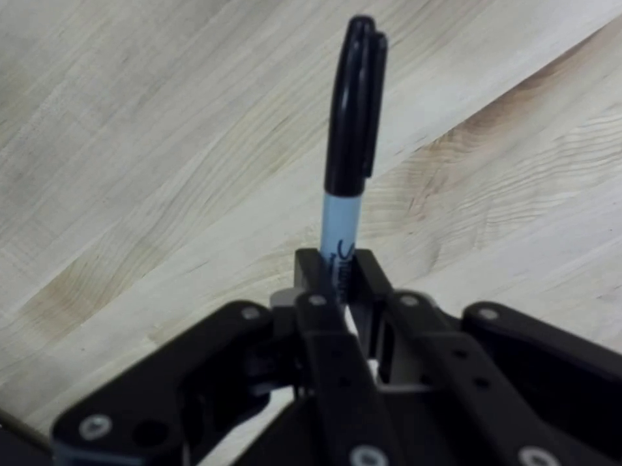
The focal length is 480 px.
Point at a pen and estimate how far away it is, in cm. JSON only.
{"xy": [361, 67], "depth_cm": 13.2}
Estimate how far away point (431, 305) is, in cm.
12.8
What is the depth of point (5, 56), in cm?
26.9
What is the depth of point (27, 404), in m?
0.46
